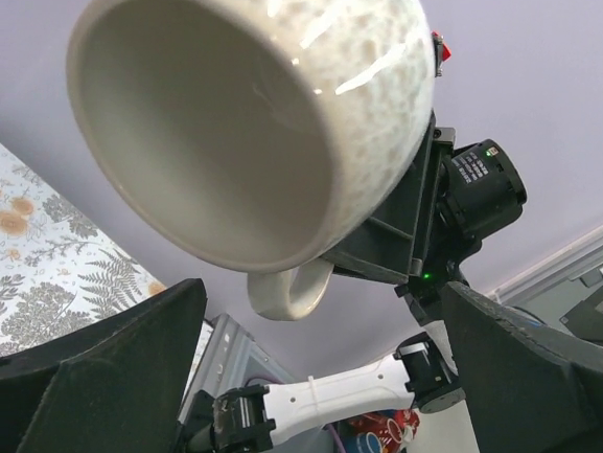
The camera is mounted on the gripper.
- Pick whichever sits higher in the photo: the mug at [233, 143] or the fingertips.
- In the photo, the mug at [233, 143] appears higher than the fingertips.
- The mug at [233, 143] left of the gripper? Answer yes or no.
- Yes
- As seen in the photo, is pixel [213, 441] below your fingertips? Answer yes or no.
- Yes.
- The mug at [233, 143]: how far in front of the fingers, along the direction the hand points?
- The mug at [233, 143]: 0.023 m.
